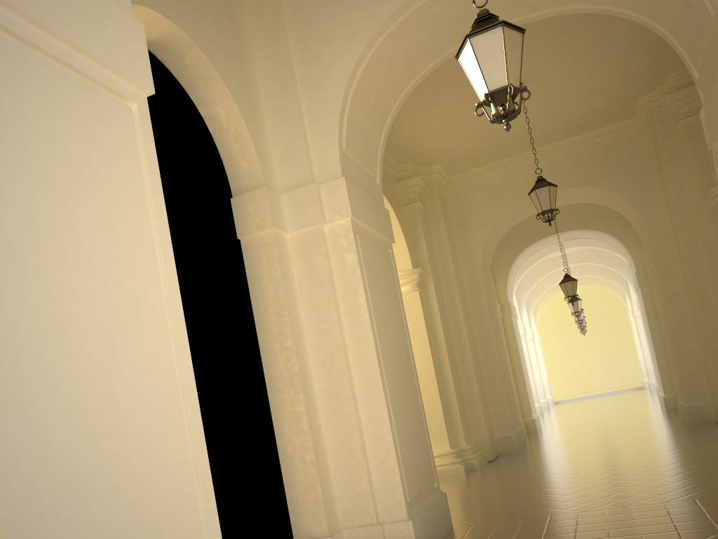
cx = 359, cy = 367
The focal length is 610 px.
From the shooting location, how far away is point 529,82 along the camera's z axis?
10585 millimetres

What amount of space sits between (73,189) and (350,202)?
3.87m

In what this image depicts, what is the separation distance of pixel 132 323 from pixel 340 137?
423 cm

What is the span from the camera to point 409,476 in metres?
6.46

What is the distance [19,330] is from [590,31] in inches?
387

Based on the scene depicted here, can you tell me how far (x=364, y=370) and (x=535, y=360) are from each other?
25882 mm

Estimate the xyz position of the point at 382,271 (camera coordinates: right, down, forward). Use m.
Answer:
(0.27, -1.10, 7.07)

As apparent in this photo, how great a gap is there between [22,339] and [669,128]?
42.6 feet

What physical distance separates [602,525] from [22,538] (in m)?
5.48

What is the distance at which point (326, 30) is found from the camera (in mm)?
6483

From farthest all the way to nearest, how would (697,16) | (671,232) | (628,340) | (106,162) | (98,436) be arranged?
(628,340) → (671,232) → (697,16) → (106,162) → (98,436)

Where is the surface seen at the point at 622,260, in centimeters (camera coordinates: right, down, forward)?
(1104, -447, 2574)

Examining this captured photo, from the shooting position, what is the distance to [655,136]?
12.3m

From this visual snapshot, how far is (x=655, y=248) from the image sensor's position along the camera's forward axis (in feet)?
42.6

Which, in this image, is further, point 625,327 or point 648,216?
point 625,327

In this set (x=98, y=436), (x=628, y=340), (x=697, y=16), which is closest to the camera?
(x=98, y=436)

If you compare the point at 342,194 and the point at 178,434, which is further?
the point at 342,194

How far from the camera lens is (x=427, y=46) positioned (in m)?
7.01

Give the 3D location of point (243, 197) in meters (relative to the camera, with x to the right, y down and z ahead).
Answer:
(-1.19, -1.75, 6.33)

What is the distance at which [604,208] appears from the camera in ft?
57.7

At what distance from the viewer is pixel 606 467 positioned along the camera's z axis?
9.61 m

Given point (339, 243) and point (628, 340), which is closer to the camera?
point (339, 243)

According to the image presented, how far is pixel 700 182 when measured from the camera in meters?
11.2
